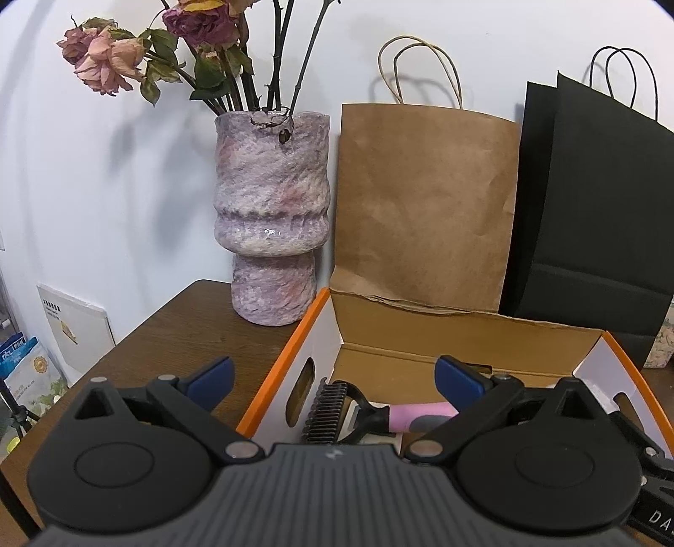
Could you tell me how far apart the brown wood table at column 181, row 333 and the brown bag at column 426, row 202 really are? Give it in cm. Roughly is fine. approximately 32 centimeters
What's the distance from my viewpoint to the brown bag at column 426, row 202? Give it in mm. approximately 322 millimeters
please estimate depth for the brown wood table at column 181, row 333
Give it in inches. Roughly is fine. approximately 14 inches
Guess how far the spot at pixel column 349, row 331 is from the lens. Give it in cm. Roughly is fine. approximately 33 centimeters
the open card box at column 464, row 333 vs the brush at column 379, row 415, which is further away the open card box
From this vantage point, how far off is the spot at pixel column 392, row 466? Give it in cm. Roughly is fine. approximately 5 centimeters
